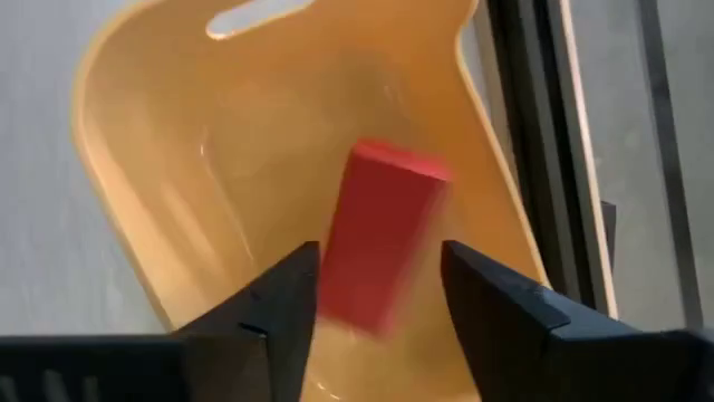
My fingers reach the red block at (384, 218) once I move 0.1 cm left, 0.9 cm up and 1.0 cm forward.
